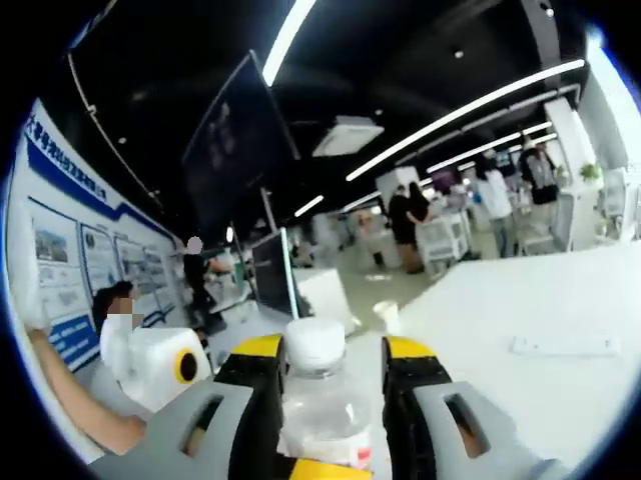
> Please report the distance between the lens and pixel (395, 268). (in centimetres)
Around 427.1 cm.
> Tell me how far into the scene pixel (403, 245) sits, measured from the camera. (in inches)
It's 131.5 in away.
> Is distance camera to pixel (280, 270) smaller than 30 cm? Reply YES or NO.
NO.
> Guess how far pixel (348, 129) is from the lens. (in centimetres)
Its depth is about 269.7 cm.
